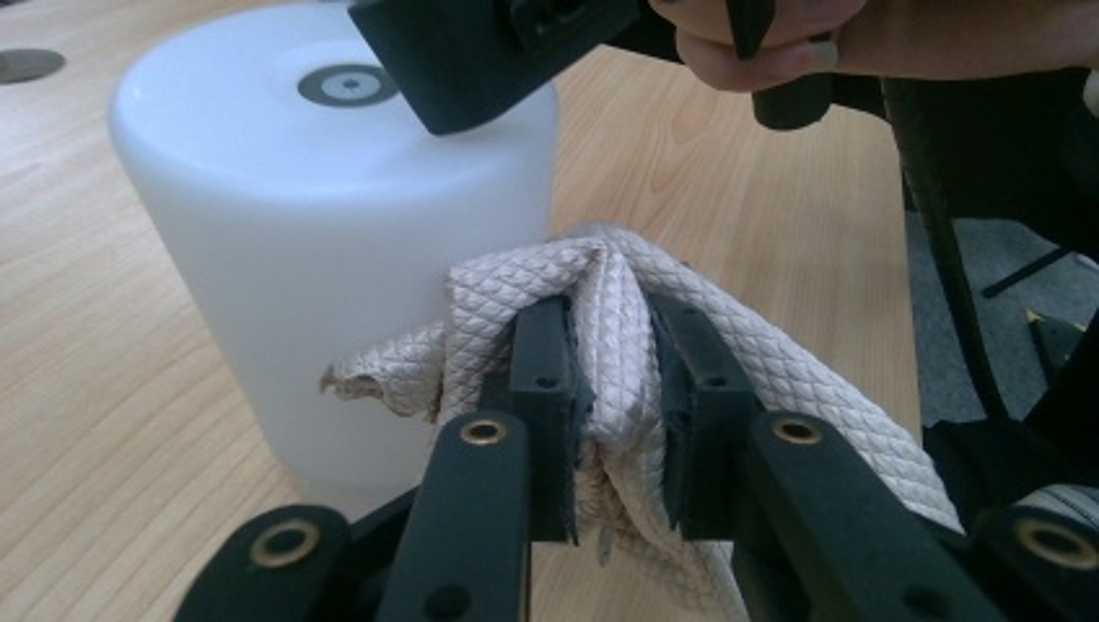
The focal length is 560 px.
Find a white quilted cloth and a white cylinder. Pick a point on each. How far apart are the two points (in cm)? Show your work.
White quilted cloth: pixel (597, 265), depth ~ 9.3 cm
White cylinder: pixel (317, 206), depth ~ 8.9 cm
Offset in the image plane ~ 4.6 cm
Depth offset = 9.3 - 8.9 = 0.4 cm
Total distance = sqrt(offset in the image plane**2 + depth offset**2) = sqrt(4.6**2 + 0.4**2) = 4.6 cm
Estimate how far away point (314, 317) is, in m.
0.107
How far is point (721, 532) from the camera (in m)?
0.076
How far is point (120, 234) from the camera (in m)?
0.245
